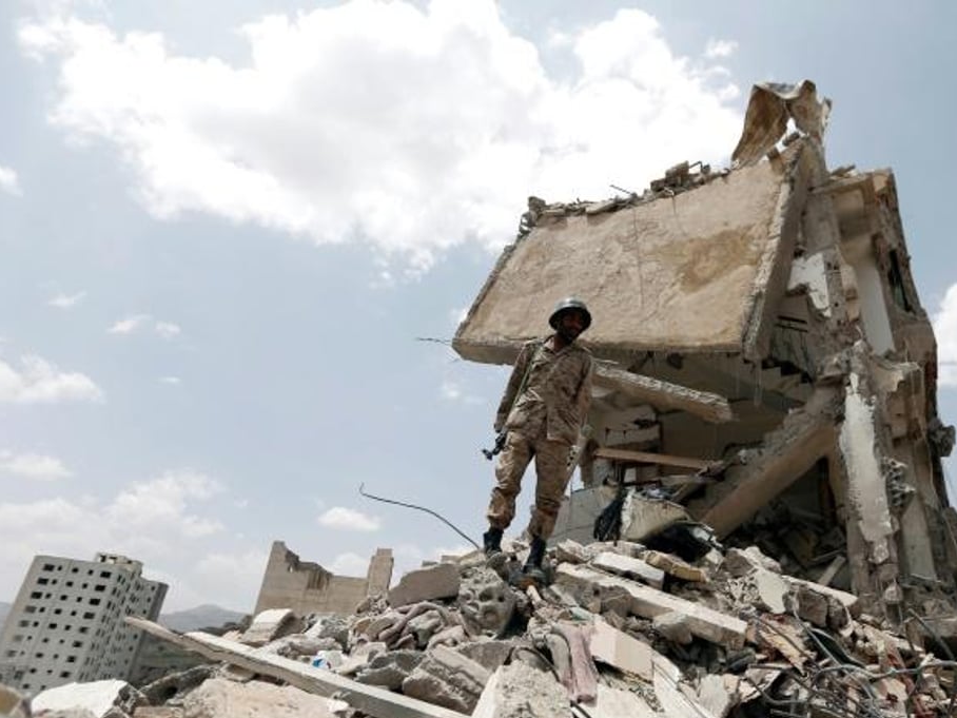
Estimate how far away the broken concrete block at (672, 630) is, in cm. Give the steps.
Endpoints: (652, 628), (692, 628)
True size ≈ 23.8 cm
Apparent size = 692 - 652 = 40 px
Focal length ≈ 650 px
Depth = focal length · true size / apparent size = 650 · 23.8 / 40 = 386.8 cm
